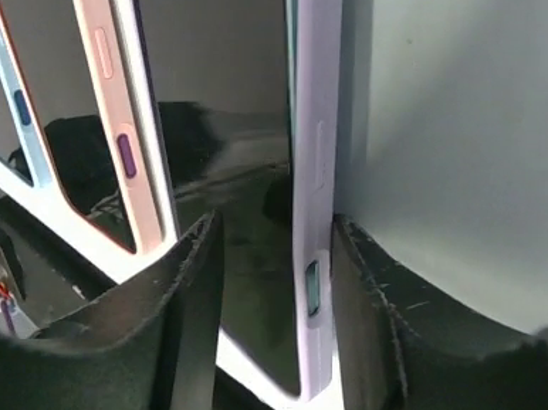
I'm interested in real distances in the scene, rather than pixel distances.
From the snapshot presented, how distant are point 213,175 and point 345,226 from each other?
0.047 meters

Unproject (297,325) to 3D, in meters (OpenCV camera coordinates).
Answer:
(0.007, 0.033, 0.157)

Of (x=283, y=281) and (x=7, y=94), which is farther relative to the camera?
(x=7, y=94)

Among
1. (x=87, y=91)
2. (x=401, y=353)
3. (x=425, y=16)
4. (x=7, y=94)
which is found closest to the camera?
(x=401, y=353)

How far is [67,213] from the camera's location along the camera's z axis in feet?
1.037

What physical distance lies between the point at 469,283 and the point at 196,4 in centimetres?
9.3

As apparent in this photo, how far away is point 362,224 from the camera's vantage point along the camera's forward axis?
0.148 metres

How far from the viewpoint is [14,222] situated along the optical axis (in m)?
0.427

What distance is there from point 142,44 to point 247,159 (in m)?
0.050

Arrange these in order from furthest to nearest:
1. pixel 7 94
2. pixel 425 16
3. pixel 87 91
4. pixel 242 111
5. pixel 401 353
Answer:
pixel 7 94 > pixel 87 91 > pixel 242 111 > pixel 425 16 > pixel 401 353

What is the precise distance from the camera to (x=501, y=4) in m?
0.094

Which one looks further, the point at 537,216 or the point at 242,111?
the point at 242,111

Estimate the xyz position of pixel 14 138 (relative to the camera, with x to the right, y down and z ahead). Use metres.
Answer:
(-0.134, -0.035, 0.286)

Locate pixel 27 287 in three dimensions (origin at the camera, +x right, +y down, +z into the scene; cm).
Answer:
(-20.1, 6.7, 46.0)

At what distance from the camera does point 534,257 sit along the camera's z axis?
0.115 m

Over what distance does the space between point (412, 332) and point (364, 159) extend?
0.069 metres

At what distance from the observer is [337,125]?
0.137m

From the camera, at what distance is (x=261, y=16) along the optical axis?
0.116m

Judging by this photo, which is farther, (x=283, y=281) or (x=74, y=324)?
(x=283, y=281)

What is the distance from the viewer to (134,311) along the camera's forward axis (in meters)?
0.085

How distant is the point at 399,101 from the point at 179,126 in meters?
0.071

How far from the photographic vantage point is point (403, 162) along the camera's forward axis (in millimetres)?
127

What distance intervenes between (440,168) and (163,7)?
0.268 ft
